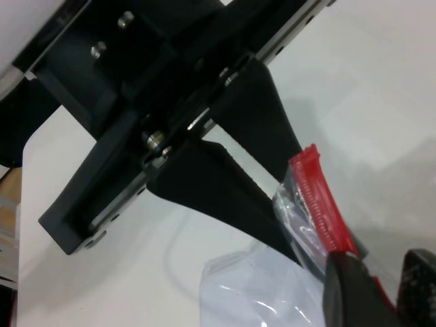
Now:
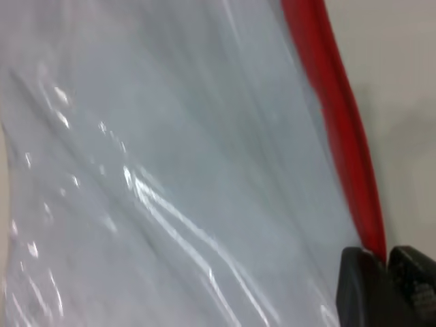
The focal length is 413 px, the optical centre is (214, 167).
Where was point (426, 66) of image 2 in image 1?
out of view
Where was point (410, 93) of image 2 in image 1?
out of view
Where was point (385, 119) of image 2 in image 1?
out of view
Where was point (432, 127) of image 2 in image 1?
out of view
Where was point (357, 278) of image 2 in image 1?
on the gripper
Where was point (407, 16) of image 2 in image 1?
out of view
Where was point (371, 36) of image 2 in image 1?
out of view
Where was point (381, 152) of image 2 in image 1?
out of view
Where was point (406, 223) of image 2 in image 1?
out of view
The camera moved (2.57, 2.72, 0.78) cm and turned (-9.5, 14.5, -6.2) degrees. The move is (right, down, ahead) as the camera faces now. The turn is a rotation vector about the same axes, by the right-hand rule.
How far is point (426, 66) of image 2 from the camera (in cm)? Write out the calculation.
In image 1: out of view, so can't triangulate
Depth by eye ≈ 22.0 cm
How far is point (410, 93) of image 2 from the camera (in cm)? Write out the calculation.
In image 1: out of view, so can't triangulate
Depth by eye ≈ 21.6 cm
